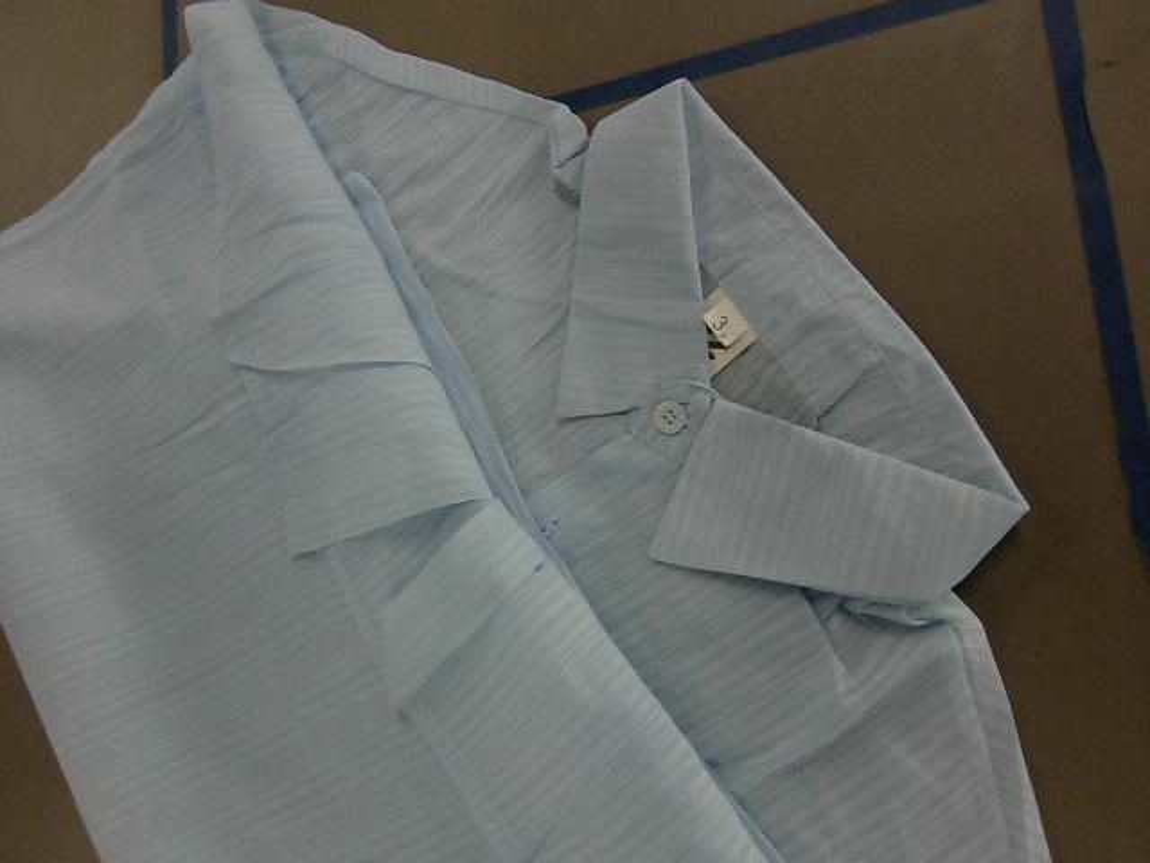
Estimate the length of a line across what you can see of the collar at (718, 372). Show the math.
Physical size ≈ 18.4 cm
Edge pixels: (580, 215), (920, 601)
Size in the image = √((920 - 580)² + (601 - 215)²) = 514 px
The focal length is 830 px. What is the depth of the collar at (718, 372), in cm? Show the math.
Depth = focal length · physical size / size in the image = 830 · 18.4 / 514 = 29.7 cm
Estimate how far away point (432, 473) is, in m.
0.29
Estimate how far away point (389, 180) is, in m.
0.36
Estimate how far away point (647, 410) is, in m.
0.31
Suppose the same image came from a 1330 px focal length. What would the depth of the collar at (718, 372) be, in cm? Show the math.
Depth = focal length · physical size / size in the image = 1330 · 18.4 / 514 = 47.6 cm
